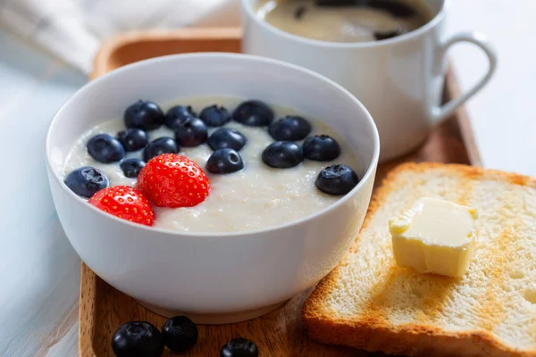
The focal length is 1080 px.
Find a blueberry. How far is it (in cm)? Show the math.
Position in the image: (86, 181)
Opposite edges: (63, 181), (109, 181)
Size in pixels = 109 − 63 = 46 px
Real size ≈ 1.7 cm
Depth = focal length × real size ÷ size in pixels = 1080 × 1.7 ÷ 46 = 39.9 cm
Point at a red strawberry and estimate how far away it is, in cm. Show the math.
Position in the image: (173, 181)
Opposite edges: (138, 175), (209, 188)
Size in pixels = √((209 − 138)² + (188 − 175)²) = 72 px
Real size ≈ 2.6 cm
Depth = focal length × real size ÷ size in pixels = 1080 × 2.6 ÷ 72 = 39.0 cm
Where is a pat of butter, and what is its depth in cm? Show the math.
Position in the image: (435, 236)
Opposite edges: (392, 238), (475, 236)
Size in pixels = √((475 − 392)² + (238 − 236)²) = 83 px
Real size ≈ 3.1 cm
Depth = focal length × real size ÷ size in pixels = 1080 × 3.1 ÷ 83 = 40.3 cm
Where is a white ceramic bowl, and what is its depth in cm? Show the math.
Position in the image: (213, 257)
Opposite edges: (54, 201), (371, 187)
Size in pixels = √((371 − 54)² + (201 − 187)²) = 317 px
Real size ≈ 11.0 cm
Depth = focal length × real size ÷ size in pixels = 1080 × 11.0 ÷ 317 = 37.5 cm
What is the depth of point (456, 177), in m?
0.473
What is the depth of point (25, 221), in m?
0.475
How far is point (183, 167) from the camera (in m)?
0.390
